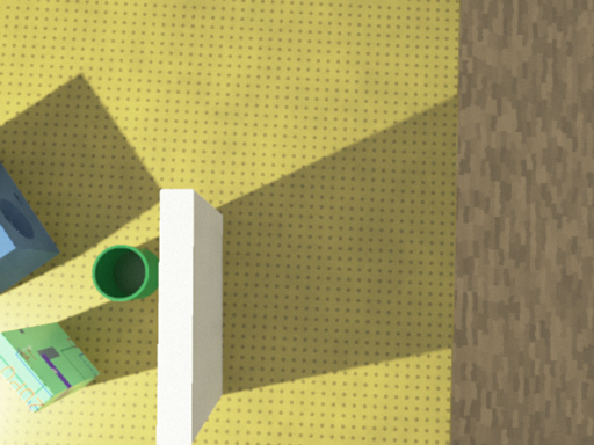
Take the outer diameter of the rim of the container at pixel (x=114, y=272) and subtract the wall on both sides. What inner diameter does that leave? About 4.1 centimeters.
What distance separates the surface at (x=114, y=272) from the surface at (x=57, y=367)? About 9.7 centimeters.
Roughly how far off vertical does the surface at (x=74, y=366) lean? About 0°.
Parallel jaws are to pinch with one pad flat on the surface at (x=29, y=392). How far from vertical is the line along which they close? About 0°.
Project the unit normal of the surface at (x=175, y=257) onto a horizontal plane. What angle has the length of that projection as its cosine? About 90°.
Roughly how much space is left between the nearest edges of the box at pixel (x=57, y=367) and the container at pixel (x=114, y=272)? About 5.8 centimeters.
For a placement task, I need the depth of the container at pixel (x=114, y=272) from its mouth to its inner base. About 4.7 centimeters.
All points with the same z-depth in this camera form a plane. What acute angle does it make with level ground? About 6°.
